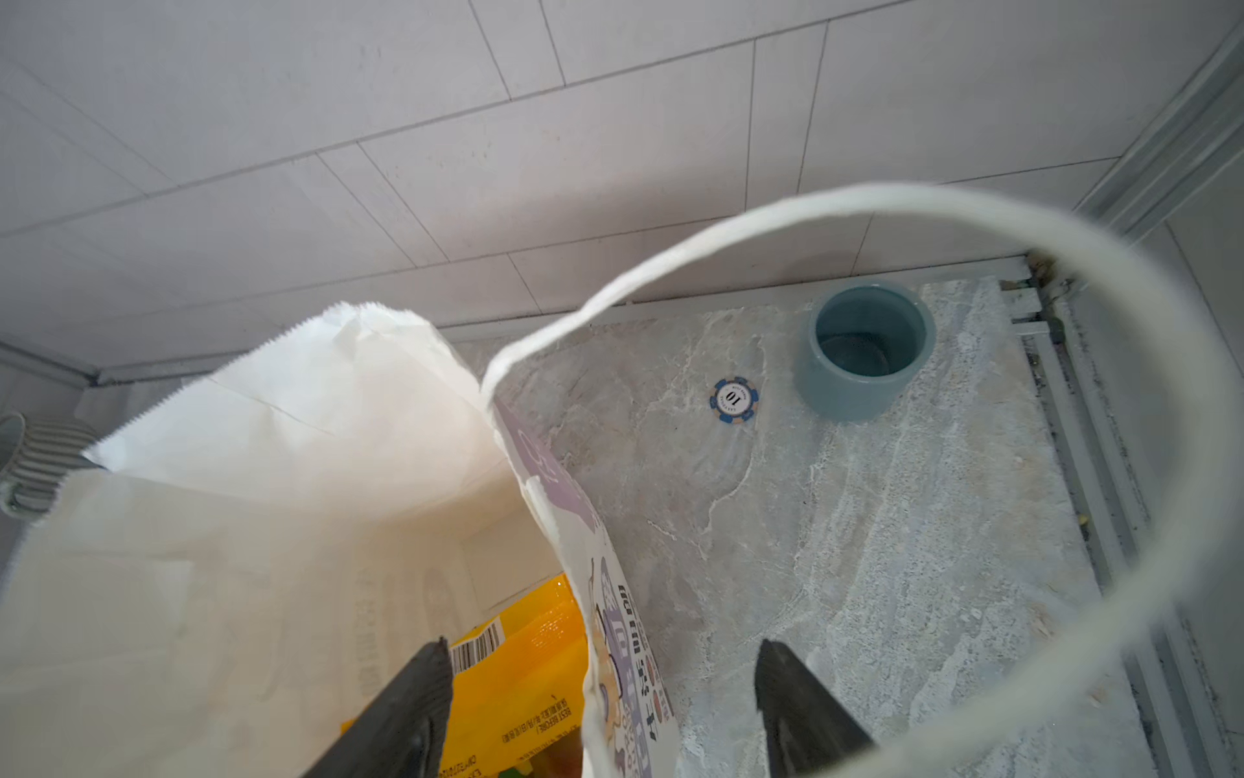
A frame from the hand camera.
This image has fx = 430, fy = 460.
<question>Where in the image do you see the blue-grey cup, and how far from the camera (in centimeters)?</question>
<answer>[865, 351], 35 cm</answer>
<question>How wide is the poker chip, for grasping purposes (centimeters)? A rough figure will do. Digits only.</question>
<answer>4</answer>
